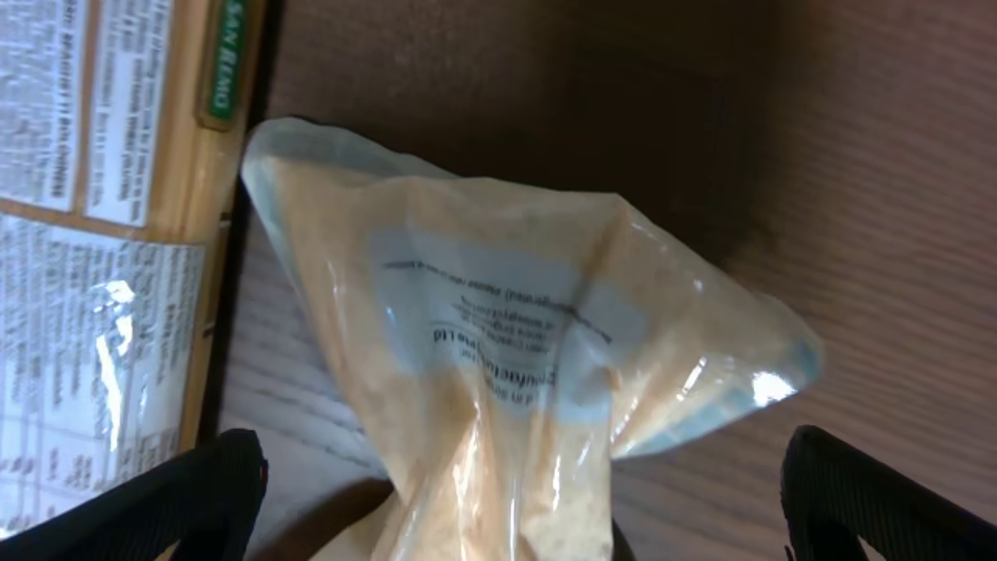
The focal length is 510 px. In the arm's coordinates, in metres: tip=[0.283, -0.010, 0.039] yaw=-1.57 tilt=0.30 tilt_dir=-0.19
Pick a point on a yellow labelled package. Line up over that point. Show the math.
Yellow labelled package: at (109, 234)
Going straight down, the gripper lands at: (492, 422)
Gap right in the picture ≈ -0.082 m
Gap up in the picture ≈ 0.040 m
Picture right, in the arm's axes = (cos(yaw), sin(yaw)) = (cos(-1.57), sin(-1.57)) = (0.001, -1.000)
Picture up, in the arm's axes = (-sin(yaw), cos(yaw)) = (1.000, 0.001)
Move = gap right · picture right + gap up · picture up = -0.082 · (0.001, -1.000) + 0.040 · (1.000, 0.001) = (0.040, 0.082) m
New position = tip + move = (0.283, -0.010) + (0.040, 0.082) = (0.323, 0.072) m
Length of the move = √(0.040² + 0.082²) = 0.091 m
Lined up already (within 0.02 m)? 0.091 ≥ 0.02, so no
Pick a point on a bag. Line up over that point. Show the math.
Bag: at (514, 343)
Going straight down, the gripper lands at: (492, 422)
Gap right in the picture ≈ 0.004 m
Gap up in the picture ≈ 0.019 m
Picture right, in the arm's axes = (cos(yaw), sin(yaw)) = (cos(-1.57), sin(-1.57)) = (0.001, -1.000)
Picture up, in the arm's axes = (-sin(yaw), cos(yaw)) = (1.000, 0.001)
Move = gap right · picture right + gap up · picture up = 0.004 · (0.001, -1.000) + 0.019 · (1.000, 0.001) = (0.019, -0.004) m
New position = tip + move = (0.283, -0.010) + (0.019, -0.004) = (0.302, -0.014) m
Length of the move = √(0.019² + (-0.004)²) = 0.019 m
Lined up already (within 0.02 m)? 0.019 < 0.02, so yes
